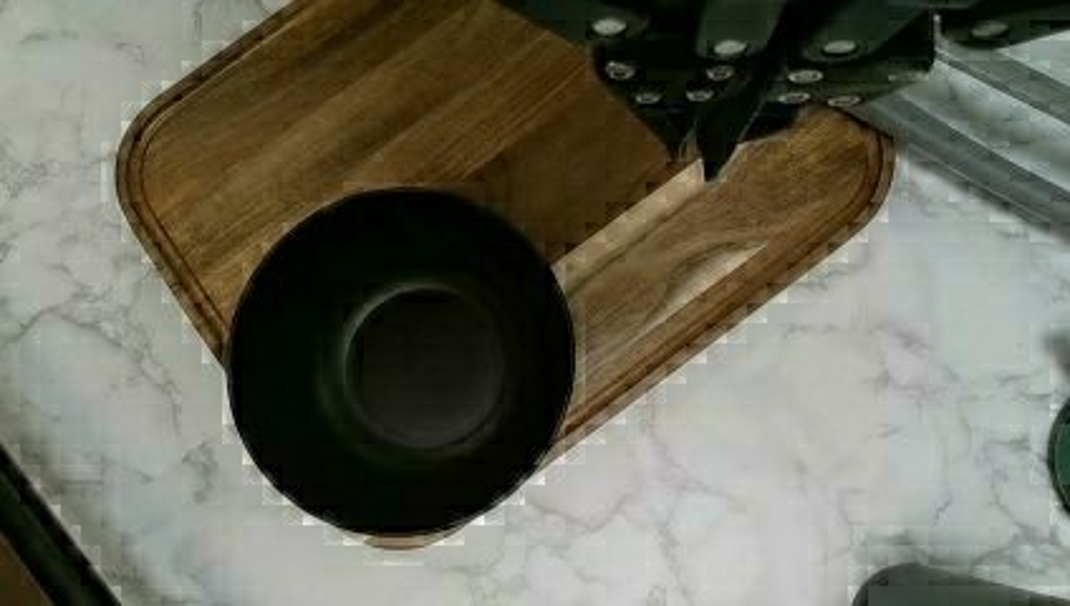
Question: how wide would u say the glossy black bowl seen at (402, 344) is
A. 0.086 meters
B. 0.167 meters
Answer: B. 0.167 meters

Question: The wooden board seen at (369, 94) — depth?
A. 0.155 meters
B. 0.269 meters
C. 0.812 meters
D. 0.468 meters
Answer: D. 0.468 meters

